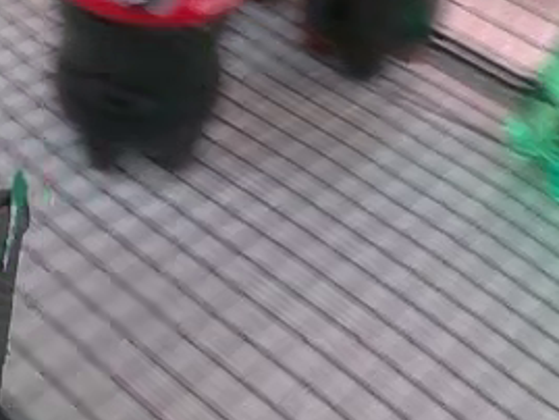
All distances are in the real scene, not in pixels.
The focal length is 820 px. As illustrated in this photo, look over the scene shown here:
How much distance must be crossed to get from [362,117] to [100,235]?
0.13 meters

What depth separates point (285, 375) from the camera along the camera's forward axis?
0.25m

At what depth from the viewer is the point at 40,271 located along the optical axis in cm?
25.9

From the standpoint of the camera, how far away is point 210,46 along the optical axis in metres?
0.26

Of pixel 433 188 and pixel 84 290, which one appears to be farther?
pixel 433 188

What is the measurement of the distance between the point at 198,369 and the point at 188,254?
0.151 feet

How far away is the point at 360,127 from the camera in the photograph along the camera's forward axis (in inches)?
13.55

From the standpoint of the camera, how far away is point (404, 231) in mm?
305

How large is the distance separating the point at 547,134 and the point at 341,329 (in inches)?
4.30

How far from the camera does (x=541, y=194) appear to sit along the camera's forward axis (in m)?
0.33

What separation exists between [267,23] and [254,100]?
61 millimetres

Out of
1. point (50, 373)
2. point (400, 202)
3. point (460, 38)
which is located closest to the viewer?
point (50, 373)

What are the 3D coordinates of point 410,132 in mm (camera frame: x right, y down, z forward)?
(55, -33, 348)

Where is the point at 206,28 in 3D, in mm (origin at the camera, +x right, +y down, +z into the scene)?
(-23, -57, 254)

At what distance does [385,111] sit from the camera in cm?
35.5

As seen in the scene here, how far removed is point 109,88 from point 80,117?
1.9cm

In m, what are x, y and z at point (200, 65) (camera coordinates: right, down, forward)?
(-0.026, -0.047, 0.266)

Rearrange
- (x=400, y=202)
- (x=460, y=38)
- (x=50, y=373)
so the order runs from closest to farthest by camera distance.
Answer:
1. (x=50, y=373)
2. (x=400, y=202)
3. (x=460, y=38)

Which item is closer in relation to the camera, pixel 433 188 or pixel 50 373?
pixel 50 373

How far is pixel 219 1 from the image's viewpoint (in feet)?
0.82

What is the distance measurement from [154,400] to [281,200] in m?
0.10

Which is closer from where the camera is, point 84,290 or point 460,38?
point 84,290

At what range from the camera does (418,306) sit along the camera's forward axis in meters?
0.28
